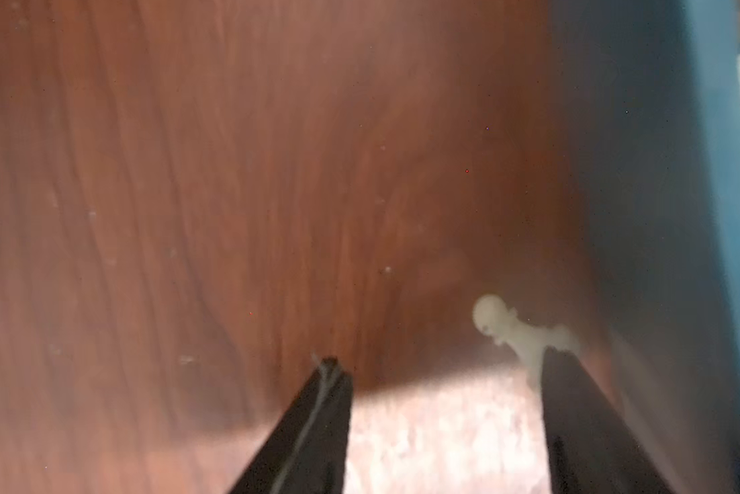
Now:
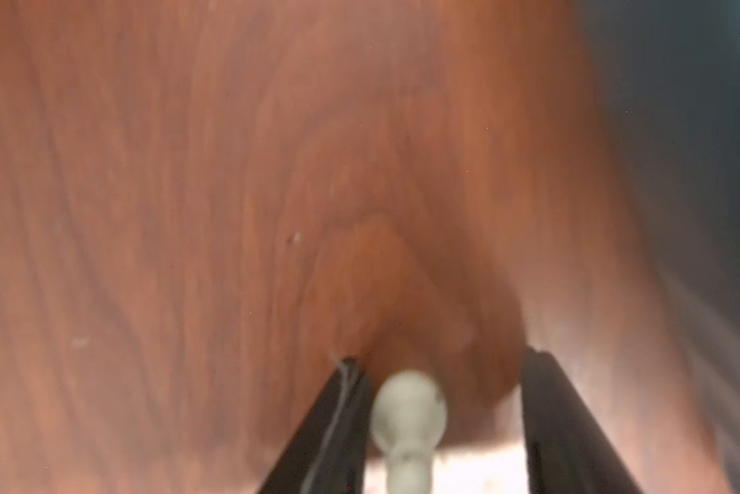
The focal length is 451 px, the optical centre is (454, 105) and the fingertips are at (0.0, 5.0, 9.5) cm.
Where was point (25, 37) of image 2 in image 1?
[154, 77]
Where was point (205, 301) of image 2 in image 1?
[302, 324]
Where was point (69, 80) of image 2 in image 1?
[191, 119]
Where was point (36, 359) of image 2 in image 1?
[144, 374]
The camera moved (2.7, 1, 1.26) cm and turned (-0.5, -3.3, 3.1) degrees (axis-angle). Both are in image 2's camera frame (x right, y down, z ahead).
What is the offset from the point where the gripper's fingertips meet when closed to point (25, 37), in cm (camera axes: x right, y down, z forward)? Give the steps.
Same point in image 1: (154, 77)
Lens distortion: small
With the camera's turn undone = (154, 77) rotated by (0.5, 3.3, -3.1) degrees = (189, 89)
Disparity in x = 189 - 25 = 164 px
Pixels from centre = 189 - 454 = -265 px
Depth = (focal length * move right - pixels from centre * move ahead) / disparity = (451 * 2.7 - (-265) * 1.26) / 164 = (1217.7 - (-333.9)) / 164 = 1551.6 / 164 = 9.5 cm
Right of the camera = (x - centre x) * depth / focal length = (25 - 454) * 9.5 / 451 = -9.0 cm
Down from the camera = (y - centre y) * depth / focal length = (37 - 105) * 9.5 / 451 = -1.4 cm
From the fingertips = (right, down, depth) - fingertips = (-9.0, -1.4, 9.5) - (0.0, 5.0, 9.5) = (-9.0, -6.4, 0.0) cm
Between the fingers? no
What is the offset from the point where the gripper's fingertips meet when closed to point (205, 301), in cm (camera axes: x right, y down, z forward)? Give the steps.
Same point in image 1: (302, 324)
Lens distortion: small
With the camera's turn undone = (302, 324) rotated by (0.5, 3.3, -3.1) degrees = (343, 323)
Disparity in x = 343 - 205 = 138 px
Pixels from centre = 343 - 454 = -111 px
Depth = (focal length * move right - pixels from centre * move ahead) / disparity = (451 * 2.7 - (-111) * 1.26) / 138 = (1217.7 - (-139.86)) / 138 = 1357.56 / 138 = 9.8 cm
Right of the camera: about -5.4 cm
Down from the camera: about 4.0 cm
From the fingertips = (right, down, depth) - fingertips = (-5.4, 4.0, 9.8) - (0.0, 5.0, 9.5) = (-5.4, -1.0, 0.3) cm
Between the fingers? no
